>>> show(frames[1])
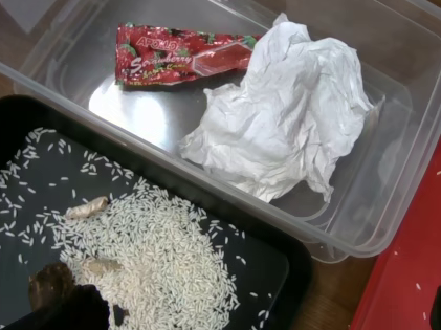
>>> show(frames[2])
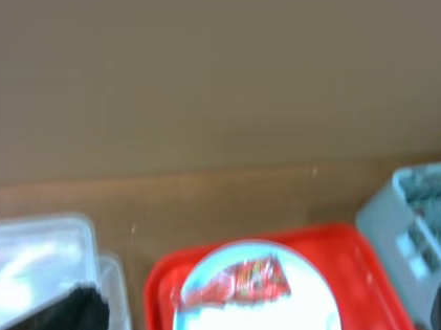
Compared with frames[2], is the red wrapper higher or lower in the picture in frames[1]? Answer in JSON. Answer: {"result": "higher"}
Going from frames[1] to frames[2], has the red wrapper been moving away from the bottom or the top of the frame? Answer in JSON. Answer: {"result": "the top"}
